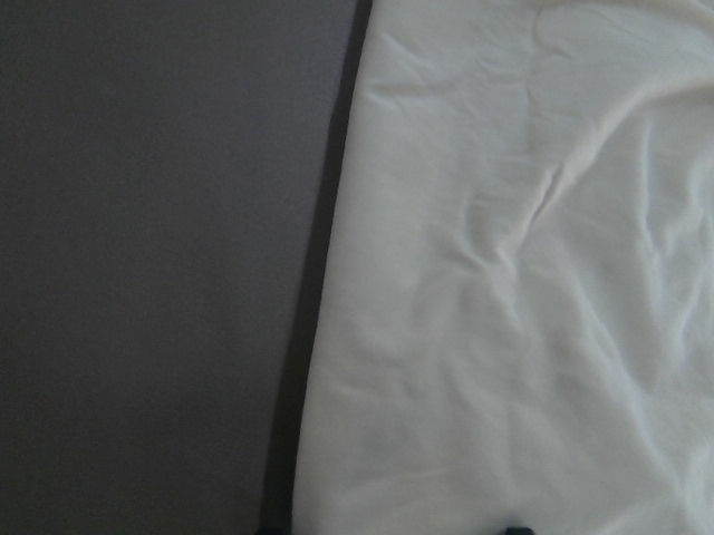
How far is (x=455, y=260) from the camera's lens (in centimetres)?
18.0

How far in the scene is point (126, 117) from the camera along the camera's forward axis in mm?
149

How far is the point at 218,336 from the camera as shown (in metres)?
0.15

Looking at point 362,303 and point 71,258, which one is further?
point 362,303

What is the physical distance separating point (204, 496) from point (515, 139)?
162 mm

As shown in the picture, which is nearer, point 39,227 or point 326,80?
point 39,227

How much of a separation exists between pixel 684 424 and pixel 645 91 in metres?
0.14

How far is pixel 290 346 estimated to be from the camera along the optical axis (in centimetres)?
16.0

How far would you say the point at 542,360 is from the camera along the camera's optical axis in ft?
0.61

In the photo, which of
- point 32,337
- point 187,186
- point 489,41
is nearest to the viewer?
point 32,337

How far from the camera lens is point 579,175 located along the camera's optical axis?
0.674 feet

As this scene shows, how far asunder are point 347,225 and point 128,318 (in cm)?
7.1

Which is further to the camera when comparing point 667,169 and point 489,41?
point 667,169

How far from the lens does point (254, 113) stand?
166mm

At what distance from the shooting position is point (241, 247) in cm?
15.8

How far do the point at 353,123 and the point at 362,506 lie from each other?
0.401 feet

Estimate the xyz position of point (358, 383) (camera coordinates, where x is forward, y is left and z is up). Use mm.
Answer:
(160, 0, -35)

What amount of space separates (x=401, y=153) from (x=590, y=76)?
0.314 ft

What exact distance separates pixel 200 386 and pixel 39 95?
0.298ft

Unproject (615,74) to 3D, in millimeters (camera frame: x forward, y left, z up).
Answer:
(217, -108, 83)

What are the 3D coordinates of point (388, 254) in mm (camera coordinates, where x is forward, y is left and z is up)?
(171, -10, 5)

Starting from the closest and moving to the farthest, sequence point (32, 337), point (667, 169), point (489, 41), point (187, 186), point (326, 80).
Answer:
point (32, 337) < point (187, 186) < point (326, 80) < point (489, 41) < point (667, 169)

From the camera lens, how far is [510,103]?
201 mm
